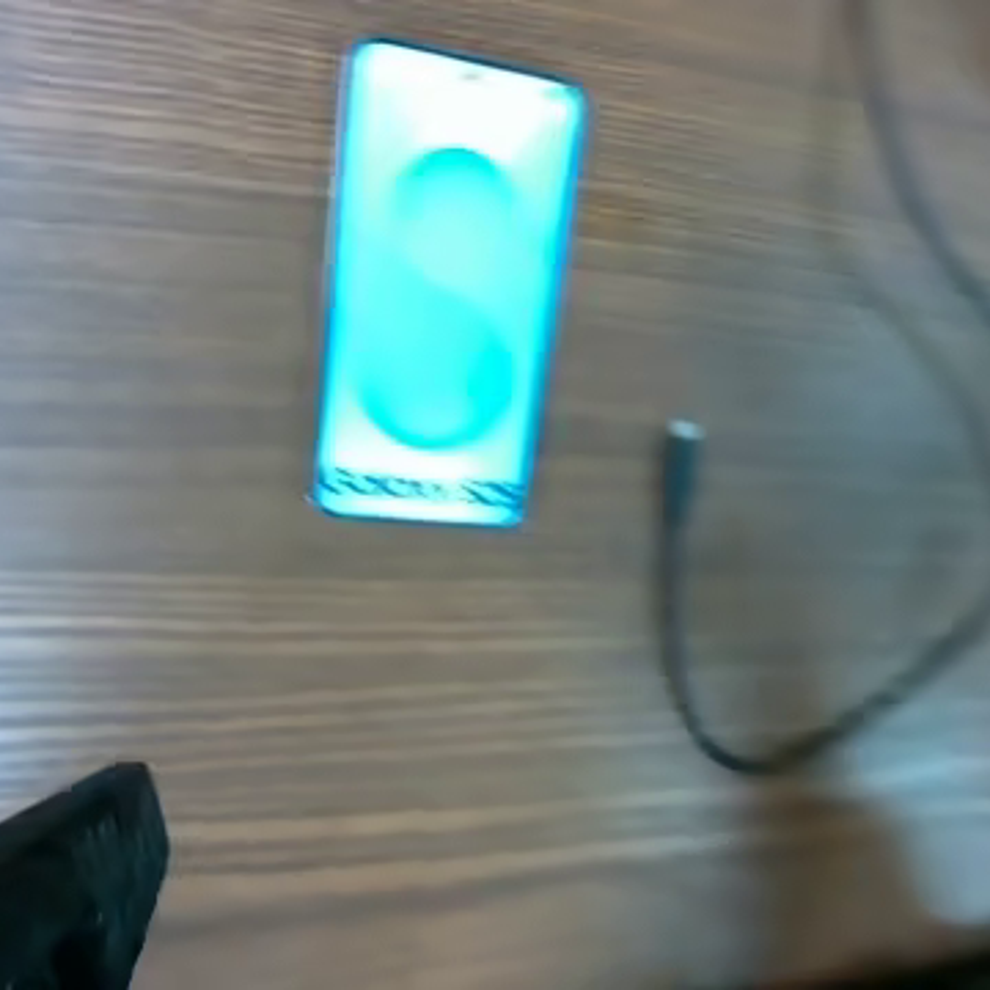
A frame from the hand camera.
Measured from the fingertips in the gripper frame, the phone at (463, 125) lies two inches left, two inches up and nine inches forward.
